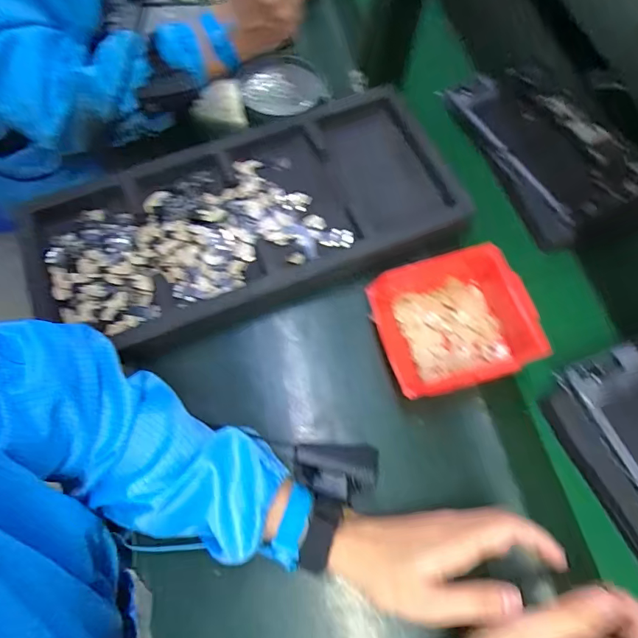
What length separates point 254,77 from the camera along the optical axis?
2.079 feet

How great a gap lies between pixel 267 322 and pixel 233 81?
1.214ft

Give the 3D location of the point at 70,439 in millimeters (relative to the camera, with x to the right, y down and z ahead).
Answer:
(-183, 89, 329)

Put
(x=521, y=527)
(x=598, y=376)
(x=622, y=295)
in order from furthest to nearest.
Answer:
(x=622, y=295) → (x=598, y=376) → (x=521, y=527)

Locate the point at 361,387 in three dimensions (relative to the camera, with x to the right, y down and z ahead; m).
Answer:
(0.044, 0.070, 0.458)

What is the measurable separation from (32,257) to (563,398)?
576mm

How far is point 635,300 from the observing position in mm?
493

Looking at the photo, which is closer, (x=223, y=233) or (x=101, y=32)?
(x=223, y=233)

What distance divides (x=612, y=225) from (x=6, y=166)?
0.876 m

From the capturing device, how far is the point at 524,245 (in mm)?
516

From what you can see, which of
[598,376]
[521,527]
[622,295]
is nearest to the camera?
[521,527]

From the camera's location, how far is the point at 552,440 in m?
0.429

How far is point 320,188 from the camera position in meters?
0.541

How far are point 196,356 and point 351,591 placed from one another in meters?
0.259

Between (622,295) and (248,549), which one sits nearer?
(248,549)

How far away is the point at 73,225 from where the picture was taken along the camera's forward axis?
515 millimetres

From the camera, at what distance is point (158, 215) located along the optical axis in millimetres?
523

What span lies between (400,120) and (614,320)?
343 mm

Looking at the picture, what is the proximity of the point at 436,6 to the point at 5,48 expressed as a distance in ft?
1.581

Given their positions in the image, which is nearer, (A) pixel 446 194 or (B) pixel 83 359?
(B) pixel 83 359

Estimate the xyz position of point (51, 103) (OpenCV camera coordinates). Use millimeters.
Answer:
(-315, -253, 524)

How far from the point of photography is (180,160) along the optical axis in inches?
21.72

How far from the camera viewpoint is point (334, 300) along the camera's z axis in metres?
0.498
